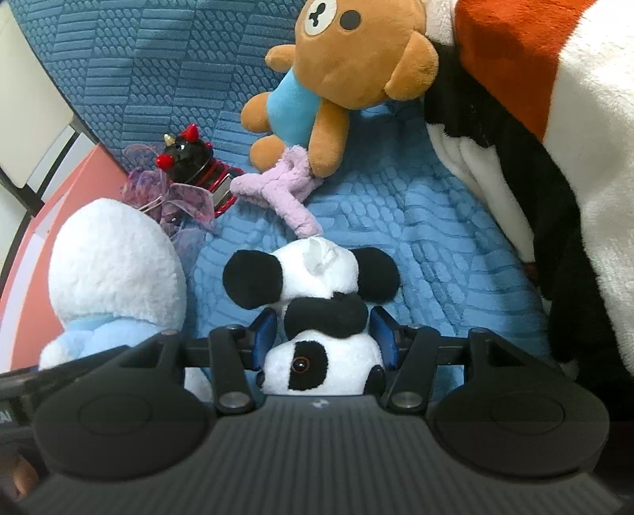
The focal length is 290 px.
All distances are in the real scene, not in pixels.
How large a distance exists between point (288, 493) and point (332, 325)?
0.079m

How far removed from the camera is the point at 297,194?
0.765ft

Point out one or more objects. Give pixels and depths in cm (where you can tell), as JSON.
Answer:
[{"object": "penguin", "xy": [115, 258]}, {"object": "small panda plush", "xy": [313, 269], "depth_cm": 13.3}]

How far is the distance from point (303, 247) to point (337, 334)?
1.85 inches

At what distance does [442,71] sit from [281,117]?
0.471ft

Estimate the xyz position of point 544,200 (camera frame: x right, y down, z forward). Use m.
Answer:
(0.111, -0.023, 0.115)

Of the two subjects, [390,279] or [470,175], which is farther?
[470,175]

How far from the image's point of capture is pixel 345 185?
0.242 meters

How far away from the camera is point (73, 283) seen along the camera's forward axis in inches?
5.04

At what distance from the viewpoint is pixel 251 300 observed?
128 mm

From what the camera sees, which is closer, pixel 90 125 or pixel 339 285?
pixel 339 285

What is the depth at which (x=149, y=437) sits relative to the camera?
39 millimetres

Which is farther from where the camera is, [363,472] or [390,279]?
[390,279]

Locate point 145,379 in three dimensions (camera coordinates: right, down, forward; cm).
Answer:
(-4.3, 3.3, 5.6)

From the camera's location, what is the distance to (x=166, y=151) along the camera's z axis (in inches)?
10.09

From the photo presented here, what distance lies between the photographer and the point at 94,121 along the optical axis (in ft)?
0.881

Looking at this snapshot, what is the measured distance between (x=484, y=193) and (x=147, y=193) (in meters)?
0.350

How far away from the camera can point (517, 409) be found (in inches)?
1.78
